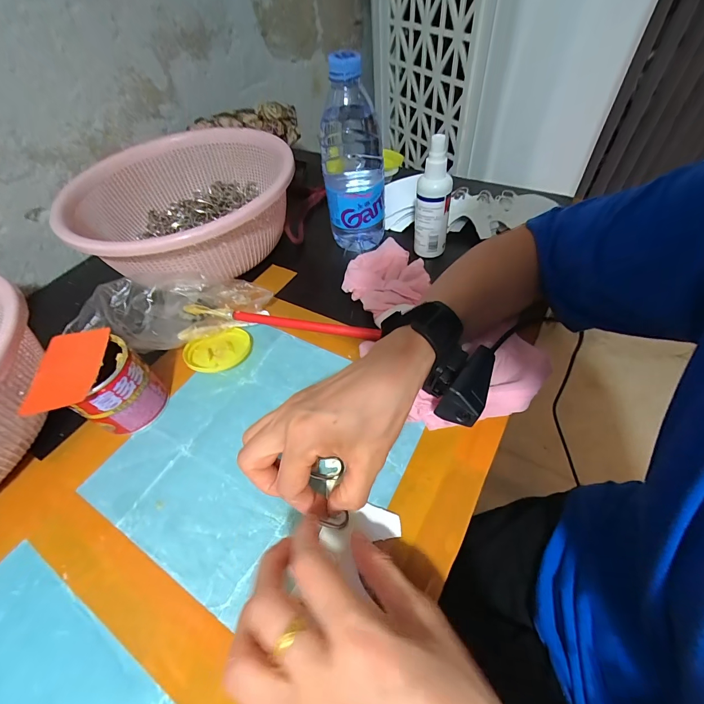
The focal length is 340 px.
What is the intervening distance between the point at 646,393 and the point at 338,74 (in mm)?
1301

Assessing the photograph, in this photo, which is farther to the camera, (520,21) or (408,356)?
(520,21)

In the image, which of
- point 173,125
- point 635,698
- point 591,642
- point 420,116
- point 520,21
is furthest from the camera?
point 420,116

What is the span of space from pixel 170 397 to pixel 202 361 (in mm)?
47

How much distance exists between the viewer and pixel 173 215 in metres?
0.515

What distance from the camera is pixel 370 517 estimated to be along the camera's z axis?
0.830 ft

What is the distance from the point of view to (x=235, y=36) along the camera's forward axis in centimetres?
59.2

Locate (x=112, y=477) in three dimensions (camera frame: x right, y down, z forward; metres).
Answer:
(-0.206, 0.109, 0.295)

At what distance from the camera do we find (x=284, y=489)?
22.0 centimetres

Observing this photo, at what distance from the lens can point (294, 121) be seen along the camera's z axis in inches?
23.57

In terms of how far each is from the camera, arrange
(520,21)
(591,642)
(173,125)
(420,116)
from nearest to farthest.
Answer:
(591,642) < (520,21) < (173,125) < (420,116)

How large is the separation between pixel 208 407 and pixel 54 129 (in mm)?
424

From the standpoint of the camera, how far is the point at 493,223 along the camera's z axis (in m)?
0.440

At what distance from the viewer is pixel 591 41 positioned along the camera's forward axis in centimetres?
45.8

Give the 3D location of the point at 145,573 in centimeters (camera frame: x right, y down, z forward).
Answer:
(-15.0, 16.1, 24.8)

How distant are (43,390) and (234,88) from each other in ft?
2.233

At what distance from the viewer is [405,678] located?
143mm

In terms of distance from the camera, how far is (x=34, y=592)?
247 mm

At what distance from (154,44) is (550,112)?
0.609 meters

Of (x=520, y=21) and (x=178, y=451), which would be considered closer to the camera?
(x=178, y=451)

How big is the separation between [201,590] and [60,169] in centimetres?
54.1

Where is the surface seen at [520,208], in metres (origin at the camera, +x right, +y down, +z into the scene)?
(0.219, -0.187, 0.444)

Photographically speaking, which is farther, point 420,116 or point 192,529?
point 420,116
